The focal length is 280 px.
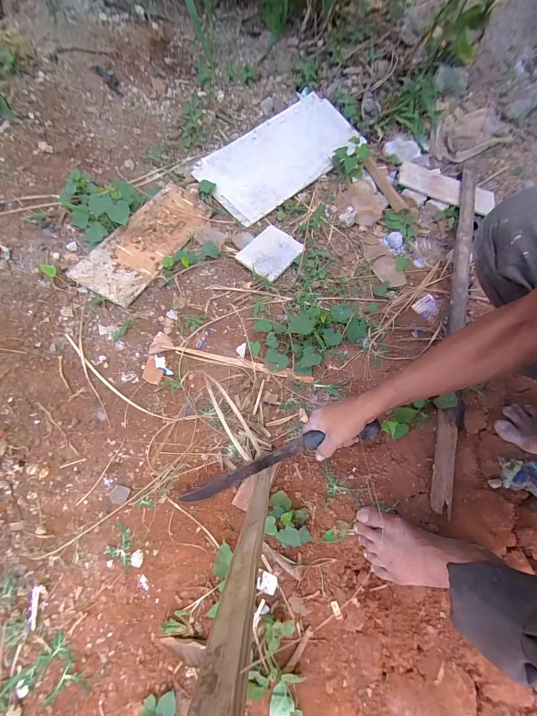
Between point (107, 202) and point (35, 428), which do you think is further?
point (107, 202)

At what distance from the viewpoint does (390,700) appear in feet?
1.318

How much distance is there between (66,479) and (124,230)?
1.793 ft

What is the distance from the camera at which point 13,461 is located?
53.1 cm

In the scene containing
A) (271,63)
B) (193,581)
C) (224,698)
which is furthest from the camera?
(271,63)

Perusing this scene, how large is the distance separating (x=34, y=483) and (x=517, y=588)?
2.361 feet

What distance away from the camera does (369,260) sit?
785 millimetres

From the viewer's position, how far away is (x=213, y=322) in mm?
677

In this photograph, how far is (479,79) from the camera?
1130mm

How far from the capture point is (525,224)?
383 millimetres

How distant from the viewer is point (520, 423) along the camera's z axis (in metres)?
0.567

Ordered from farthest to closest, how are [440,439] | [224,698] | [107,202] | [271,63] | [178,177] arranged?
1. [271,63]
2. [178,177]
3. [107,202]
4. [440,439]
5. [224,698]

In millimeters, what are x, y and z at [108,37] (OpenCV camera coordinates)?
(-442, -892, 868)

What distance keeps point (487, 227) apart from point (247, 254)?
49.6 centimetres

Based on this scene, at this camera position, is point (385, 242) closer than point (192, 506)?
No

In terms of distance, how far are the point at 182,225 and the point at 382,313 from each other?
1.828ft

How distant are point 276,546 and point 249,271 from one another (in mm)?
613

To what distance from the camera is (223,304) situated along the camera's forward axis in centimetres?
70.3

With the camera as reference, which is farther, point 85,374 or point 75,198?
point 75,198

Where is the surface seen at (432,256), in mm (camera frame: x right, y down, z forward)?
(486, -294, 826)

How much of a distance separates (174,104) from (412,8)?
1194 mm

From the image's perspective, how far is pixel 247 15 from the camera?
37.43 inches

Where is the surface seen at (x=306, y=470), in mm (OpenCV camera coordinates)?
(79, 229, 560)
